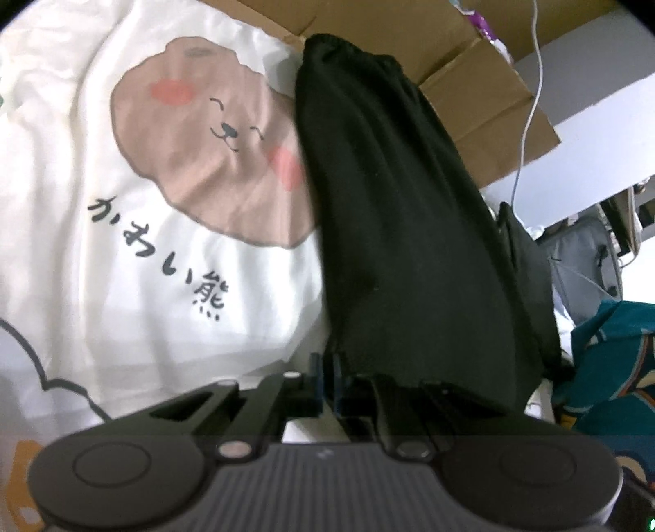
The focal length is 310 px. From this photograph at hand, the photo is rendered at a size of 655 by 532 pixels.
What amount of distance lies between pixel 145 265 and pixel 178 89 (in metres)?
0.16

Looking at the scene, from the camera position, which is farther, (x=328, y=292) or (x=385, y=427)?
(x=328, y=292)

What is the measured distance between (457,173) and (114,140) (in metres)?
0.41

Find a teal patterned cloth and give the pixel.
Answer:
[606, 360]

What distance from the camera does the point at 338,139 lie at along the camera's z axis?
271 millimetres

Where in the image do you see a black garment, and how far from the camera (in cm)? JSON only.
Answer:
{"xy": [409, 246], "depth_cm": 28.3}

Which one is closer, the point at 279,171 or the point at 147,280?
the point at 147,280

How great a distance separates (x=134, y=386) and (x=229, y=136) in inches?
7.59

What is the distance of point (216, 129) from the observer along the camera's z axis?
0.679 ft

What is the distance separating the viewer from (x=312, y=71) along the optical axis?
0.27 m

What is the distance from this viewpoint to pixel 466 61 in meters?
0.37

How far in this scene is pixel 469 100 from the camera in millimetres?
424

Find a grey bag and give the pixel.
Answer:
(586, 254)

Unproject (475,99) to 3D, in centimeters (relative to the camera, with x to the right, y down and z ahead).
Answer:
(27.1, -33.4, 41.7)

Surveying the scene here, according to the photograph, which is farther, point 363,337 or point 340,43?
point 340,43

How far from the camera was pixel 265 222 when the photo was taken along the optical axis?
0.21 m

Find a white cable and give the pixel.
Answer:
(528, 123)

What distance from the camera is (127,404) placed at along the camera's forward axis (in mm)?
117

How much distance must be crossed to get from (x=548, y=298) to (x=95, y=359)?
0.69 metres

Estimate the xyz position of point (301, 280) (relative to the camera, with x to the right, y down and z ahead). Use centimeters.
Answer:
(-1.7, -0.3, 21.3)

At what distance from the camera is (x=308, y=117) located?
264mm
